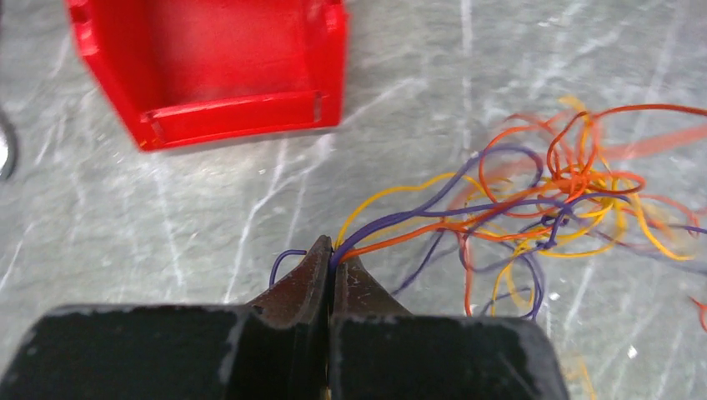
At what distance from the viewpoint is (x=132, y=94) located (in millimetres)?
181

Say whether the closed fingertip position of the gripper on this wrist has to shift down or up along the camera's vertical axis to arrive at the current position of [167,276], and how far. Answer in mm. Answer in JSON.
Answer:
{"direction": "down", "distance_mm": 32}

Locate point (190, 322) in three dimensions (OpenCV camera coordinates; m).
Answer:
(-0.015, 0.011, 0.033)

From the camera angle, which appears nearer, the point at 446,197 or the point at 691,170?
the point at 446,197

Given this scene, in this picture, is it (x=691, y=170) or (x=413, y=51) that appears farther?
(x=691, y=170)

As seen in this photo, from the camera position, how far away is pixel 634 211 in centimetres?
32.2

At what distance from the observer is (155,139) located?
0.652 feet

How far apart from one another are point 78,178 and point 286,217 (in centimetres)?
13.2

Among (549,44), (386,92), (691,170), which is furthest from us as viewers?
(691,170)

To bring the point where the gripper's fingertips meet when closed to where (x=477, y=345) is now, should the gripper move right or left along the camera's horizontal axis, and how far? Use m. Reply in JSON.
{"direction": "right", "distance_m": 0.017}

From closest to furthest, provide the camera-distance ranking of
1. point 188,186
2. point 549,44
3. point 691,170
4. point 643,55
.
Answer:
point 188,186, point 549,44, point 643,55, point 691,170

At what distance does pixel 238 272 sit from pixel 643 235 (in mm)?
355

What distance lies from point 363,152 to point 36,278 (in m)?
0.226

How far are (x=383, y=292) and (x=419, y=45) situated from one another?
0.756ft

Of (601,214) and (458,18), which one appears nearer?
(458,18)

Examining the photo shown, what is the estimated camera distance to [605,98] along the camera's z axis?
0.308 metres

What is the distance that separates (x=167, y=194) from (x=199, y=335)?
0.232m

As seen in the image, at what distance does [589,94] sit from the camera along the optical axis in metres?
0.304

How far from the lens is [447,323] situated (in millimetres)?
33

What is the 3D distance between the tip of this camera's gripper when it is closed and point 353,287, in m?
0.058

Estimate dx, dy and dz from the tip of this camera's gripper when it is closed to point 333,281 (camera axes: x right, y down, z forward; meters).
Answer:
(0.001, 0.005, -0.049)

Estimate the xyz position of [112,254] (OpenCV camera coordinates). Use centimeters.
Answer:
(-15.6, 3.4, 23.2)

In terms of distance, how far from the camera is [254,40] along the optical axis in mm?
240

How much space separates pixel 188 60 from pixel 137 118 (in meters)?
0.068

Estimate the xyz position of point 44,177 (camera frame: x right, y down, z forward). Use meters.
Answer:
(-0.191, -0.016, 0.220)

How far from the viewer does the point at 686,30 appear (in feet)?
1.055

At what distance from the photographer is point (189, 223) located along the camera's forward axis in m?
0.241
